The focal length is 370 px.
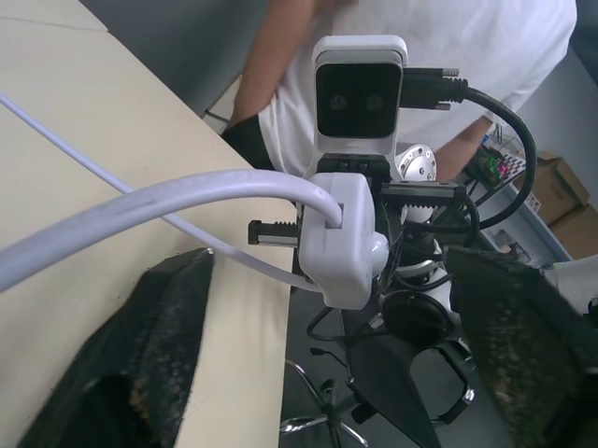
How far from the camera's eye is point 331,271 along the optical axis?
10.5cm

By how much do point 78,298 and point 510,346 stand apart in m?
0.226

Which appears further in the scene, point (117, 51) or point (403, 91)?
point (117, 51)

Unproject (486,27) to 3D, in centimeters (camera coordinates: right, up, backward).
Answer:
(34.2, 36.2, -66.4)

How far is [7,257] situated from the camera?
0.195ft

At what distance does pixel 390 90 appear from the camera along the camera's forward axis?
0.556 ft

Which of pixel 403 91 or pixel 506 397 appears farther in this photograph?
pixel 403 91

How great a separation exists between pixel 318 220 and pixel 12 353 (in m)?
0.170

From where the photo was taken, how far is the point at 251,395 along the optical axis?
0.271 meters

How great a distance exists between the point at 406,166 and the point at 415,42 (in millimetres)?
471

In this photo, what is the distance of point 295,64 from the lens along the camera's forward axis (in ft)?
2.337

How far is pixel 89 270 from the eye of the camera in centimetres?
23.6

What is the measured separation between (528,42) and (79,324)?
84.6 cm

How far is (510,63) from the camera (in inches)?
27.83

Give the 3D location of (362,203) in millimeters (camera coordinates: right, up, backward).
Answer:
(18, 7, -107)

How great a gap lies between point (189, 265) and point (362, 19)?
0.697 m

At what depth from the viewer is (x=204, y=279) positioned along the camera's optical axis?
9.1cm

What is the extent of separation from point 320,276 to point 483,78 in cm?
76.9

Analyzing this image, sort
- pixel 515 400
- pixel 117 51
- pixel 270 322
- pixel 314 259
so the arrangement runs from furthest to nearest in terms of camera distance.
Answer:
pixel 117 51 → pixel 270 322 → pixel 314 259 → pixel 515 400

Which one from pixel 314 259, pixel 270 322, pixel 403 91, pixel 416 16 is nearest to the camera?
pixel 314 259

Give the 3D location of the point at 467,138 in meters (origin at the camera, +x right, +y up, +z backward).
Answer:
(0.373, 0.193, -0.811)

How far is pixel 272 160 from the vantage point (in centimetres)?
75.7

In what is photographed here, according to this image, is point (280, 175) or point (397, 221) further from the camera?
point (397, 221)
